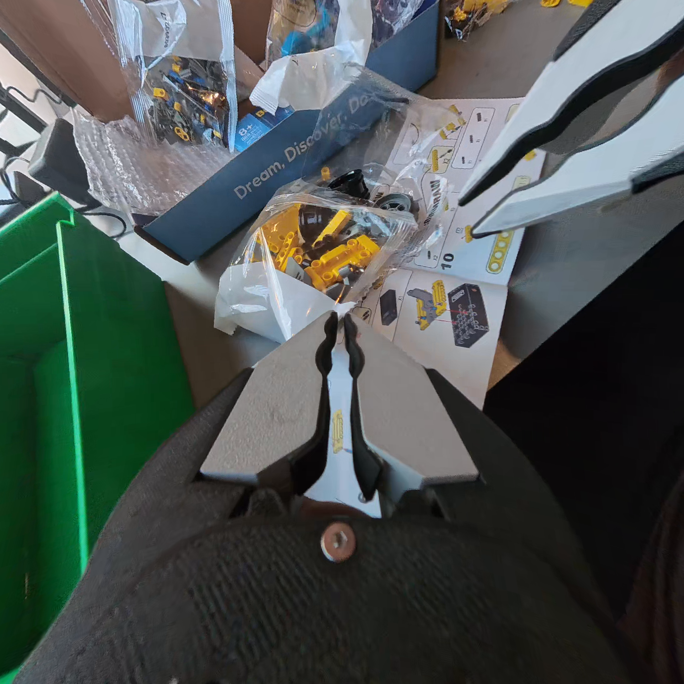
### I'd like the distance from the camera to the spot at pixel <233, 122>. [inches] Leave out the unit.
12.6

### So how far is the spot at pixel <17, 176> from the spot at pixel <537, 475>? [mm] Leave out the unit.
638

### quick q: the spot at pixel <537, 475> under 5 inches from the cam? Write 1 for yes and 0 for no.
1

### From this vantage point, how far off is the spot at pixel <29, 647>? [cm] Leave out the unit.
21.7

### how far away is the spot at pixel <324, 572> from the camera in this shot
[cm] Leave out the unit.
4.6

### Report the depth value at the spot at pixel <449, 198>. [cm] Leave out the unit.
23.3

